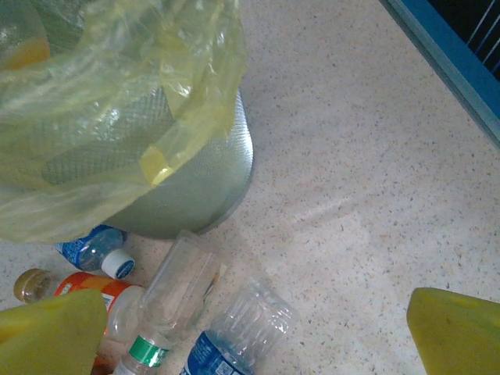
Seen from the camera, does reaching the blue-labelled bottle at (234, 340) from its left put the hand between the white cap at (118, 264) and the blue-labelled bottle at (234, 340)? yes
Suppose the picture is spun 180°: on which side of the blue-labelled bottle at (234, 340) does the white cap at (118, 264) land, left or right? right
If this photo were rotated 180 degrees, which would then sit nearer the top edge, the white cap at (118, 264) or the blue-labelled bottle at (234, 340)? the blue-labelled bottle
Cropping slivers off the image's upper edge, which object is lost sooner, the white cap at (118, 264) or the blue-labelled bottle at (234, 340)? the white cap
